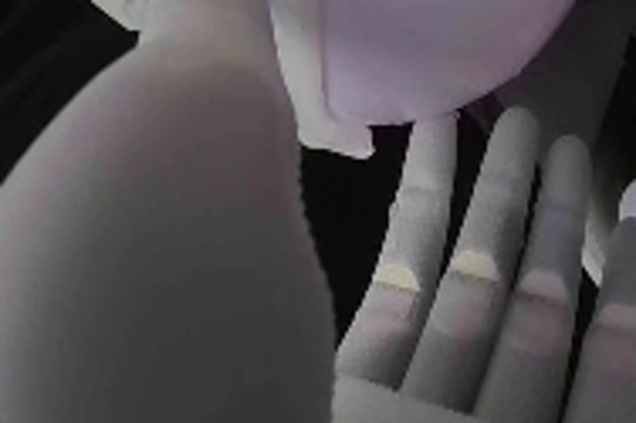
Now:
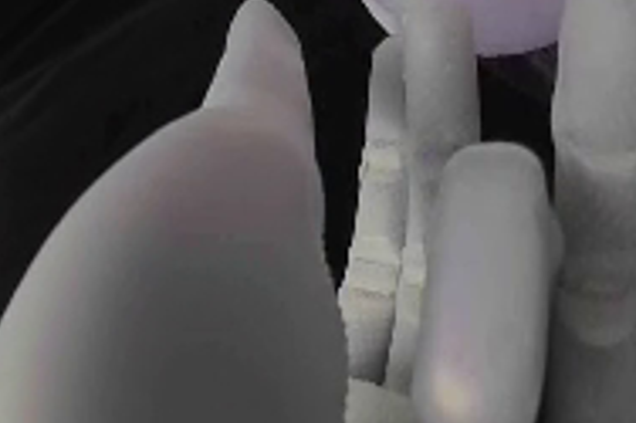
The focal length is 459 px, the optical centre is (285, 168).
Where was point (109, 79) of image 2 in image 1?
[27, 126]
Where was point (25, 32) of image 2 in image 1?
out of view
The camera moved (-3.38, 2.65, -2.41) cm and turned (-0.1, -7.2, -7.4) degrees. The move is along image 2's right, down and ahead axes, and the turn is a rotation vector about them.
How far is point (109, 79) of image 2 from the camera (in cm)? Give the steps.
Same point in image 1: (27, 126)
Lens distortion: too large to triangulate
Depth by eye ≈ 110.1 cm
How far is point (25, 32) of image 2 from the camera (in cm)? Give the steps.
Same point in image 1: out of view, so can't triangulate
Depth by eye ≈ 133.2 cm
